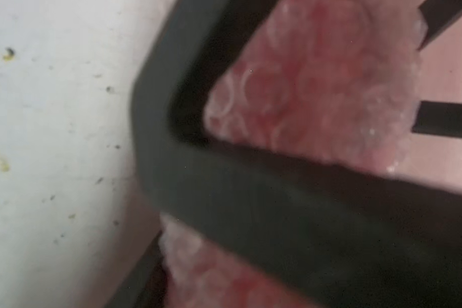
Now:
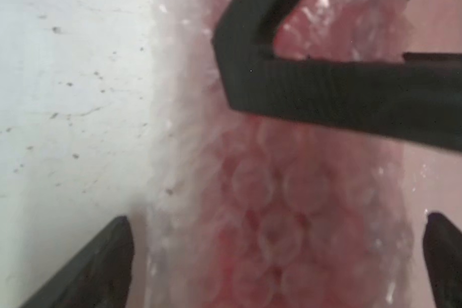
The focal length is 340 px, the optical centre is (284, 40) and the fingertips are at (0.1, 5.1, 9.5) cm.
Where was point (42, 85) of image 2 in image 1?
[90, 149]
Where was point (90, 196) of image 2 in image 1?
[125, 264]
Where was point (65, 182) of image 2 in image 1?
[103, 251]
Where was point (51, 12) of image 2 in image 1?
[106, 71]
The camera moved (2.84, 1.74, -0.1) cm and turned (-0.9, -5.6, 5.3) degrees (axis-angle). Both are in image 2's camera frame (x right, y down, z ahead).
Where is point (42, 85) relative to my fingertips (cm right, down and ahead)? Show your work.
Match in image 1: (90, 149)
Lens distortion: small
With the camera's turn undone = (90, 149) rotated by (0.9, 5.6, -5.3) degrees = (143, 153)
Parallax in x = 143 − 42 = 101 px
Pixels from centre = 143 − 284 = -141 px
Depth = (focal length × move right − pixels from centre × move ahead) ÷ parallax = (340 × 2.84 − (-141) × (-0.1)) ÷ 101 = (965.6 − 14.1) ÷ 101 = 951.5 ÷ 101 = 9.4 cm
Right of the camera = (x − centre x) × depth ÷ focal length = (42 − 284) × 9.4 ÷ 340 = -6.7 cm
Down from the camera = (y − centre y) × depth ÷ focal length = (85 − 40) × 9.4 ÷ 340 = 1.2 cm
From the fingertips = (right, down, depth) − fingertips = (-6.7, 1.2, 9.4) − (0.1, 5.1, 9.5) = (-6.8, -3.9, -0.1) cm
Between the fingers? no
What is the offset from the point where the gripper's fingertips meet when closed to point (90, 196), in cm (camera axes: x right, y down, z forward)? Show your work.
Match in image 1: (125, 264)
Lens distortion: small
With the camera's turn undone = (125, 264) rotated by (0.9, 5.6, -5.3) degrees = (185, 260)
Parallax in x = 185 − 90 = 95 px
Pixels from centre = 185 − 284 = -99 px
Depth = (focal length × move right − pixels from centre × move ahead) ÷ parallax = (340 × 2.84 − (-99) × (-0.1)) ÷ 95 = (965.6 − 9.9) ÷ 95 = 955.7 ÷ 95 = 10.1 cm
Right of the camera ≈ -5.8 cm
Down from the camera ≈ 4.3 cm
From the fingertips = (right, down, depth) − fingertips = (-5.8, 4.3, 10.1) − (0.1, 5.1, 9.5) = (-5.9, -0.8, 0.6) cm
Between the fingers? no
